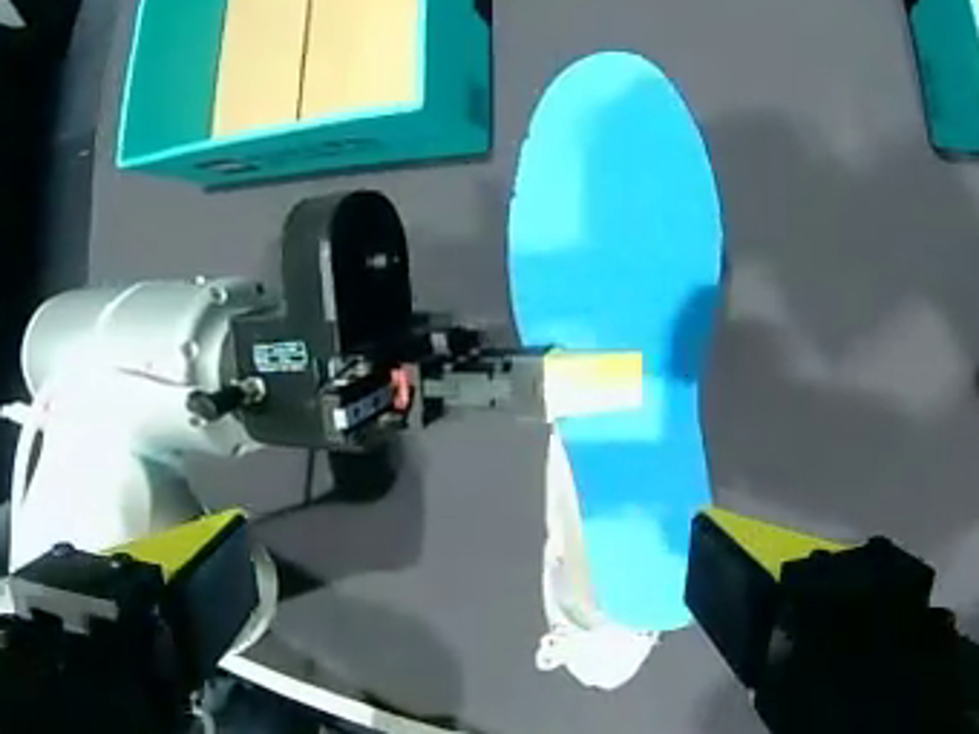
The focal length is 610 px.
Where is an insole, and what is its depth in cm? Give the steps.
Position in the image: (614, 208)
Edges: (522, 341), (709, 341)
Size in the image = 709 - 522 = 187 px
Real size ≈ 7.6 cm
Depth = focal length * real size / size in the image = 610 * 7.6 / 187 = 24.8 cm
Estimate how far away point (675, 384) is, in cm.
23.1
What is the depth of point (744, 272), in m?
0.461
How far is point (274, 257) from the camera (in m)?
0.644
